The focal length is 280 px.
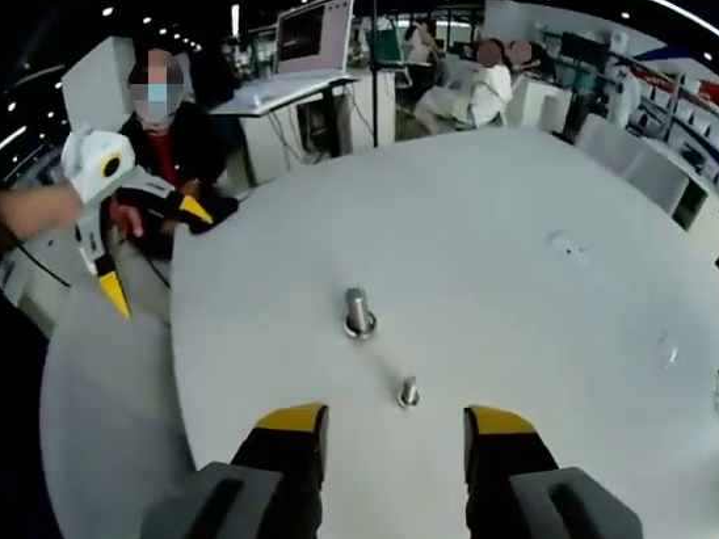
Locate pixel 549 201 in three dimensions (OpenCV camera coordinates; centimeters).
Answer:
(36.6, -14.2, 44.1)

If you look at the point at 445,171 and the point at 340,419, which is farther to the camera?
the point at 445,171

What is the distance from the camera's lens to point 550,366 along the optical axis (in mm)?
233

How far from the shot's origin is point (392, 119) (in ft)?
6.84

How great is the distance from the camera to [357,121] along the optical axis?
6.624ft

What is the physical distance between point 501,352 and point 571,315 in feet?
0.40

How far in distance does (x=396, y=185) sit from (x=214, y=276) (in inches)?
13.84

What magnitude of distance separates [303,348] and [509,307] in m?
0.24

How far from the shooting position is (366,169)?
556 mm

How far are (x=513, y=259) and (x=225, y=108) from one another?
794 millimetres

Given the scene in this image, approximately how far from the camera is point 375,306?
12.44 inches

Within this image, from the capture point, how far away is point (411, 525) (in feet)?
0.50

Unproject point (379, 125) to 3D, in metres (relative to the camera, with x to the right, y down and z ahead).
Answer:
(0.145, -1.193, 2.071)

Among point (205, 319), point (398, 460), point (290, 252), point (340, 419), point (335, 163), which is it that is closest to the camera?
point (398, 460)

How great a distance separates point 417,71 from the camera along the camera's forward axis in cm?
264.5

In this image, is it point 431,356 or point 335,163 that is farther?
point 335,163

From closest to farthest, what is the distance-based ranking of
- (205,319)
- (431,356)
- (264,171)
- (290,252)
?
(431,356)
(205,319)
(290,252)
(264,171)

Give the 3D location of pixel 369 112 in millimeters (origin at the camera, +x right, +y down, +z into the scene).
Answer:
(55, -1273, 1988)

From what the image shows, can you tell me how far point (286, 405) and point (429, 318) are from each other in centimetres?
17.9

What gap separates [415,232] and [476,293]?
13.3 centimetres

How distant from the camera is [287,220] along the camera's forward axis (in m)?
0.46

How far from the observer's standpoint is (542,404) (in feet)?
0.68

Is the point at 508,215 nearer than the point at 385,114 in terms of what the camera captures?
Yes
